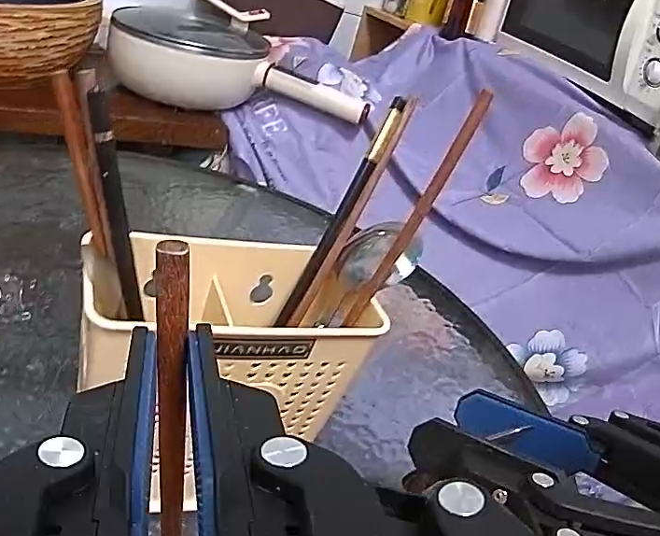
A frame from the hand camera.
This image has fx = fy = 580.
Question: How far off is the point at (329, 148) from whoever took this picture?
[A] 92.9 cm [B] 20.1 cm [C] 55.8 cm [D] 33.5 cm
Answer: [A]

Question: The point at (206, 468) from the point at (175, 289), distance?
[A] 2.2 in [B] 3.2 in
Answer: [A]

